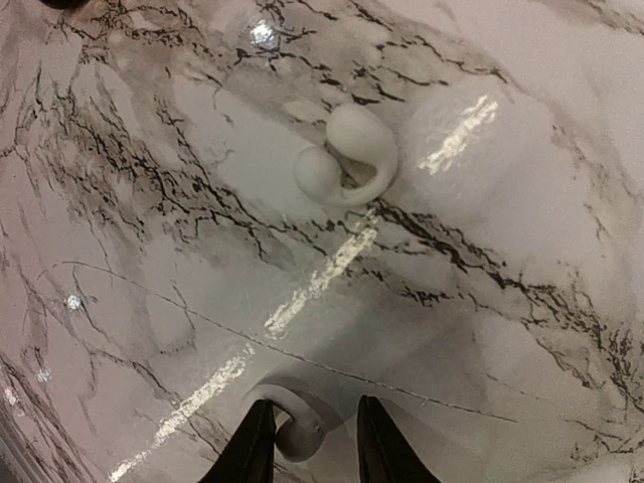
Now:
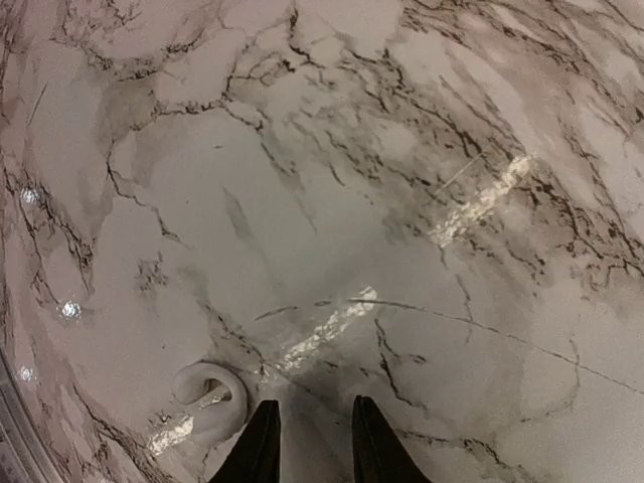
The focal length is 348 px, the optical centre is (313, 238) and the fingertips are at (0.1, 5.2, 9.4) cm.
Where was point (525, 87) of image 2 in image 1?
[135, 80]
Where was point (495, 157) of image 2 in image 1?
[112, 148]
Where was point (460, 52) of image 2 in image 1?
[102, 70]
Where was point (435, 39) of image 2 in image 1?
[92, 66]
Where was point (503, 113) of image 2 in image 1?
[118, 110]
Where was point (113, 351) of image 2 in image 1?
out of view
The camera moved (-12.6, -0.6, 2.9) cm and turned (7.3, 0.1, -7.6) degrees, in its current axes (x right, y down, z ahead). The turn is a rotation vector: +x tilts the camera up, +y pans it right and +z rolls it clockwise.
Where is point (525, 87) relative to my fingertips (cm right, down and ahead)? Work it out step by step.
Same point in image 1: (135, 80)
Lens distortion: too large to triangulate
Depth by eye ≈ 8.8 cm
Right of the camera ≈ 6.7 cm
Down from the camera ≈ -4.8 cm
From the fingertips = (right, down, depth) - fingertips = (6.7, -4.8, 8.8) - (0.1, 5.2, 9.4) = (6.6, -10.0, -0.6) cm
Between the fingers? no
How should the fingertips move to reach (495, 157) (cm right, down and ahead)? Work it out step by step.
Same point in image 1: (112, 148)
Lens distortion: too large to triangulate
Depth by eye ≈ 9.0 cm
Right of the camera ≈ 5.3 cm
Down from the camera ≈ -2.4 cm
From the fingertips = (right, down, depth) - fingertips = (5.3, -2.4, 9.0) - (0.1, 5.2, 9.4) = (5.2, -7.6, -0.4) cm
Between the fingers? no
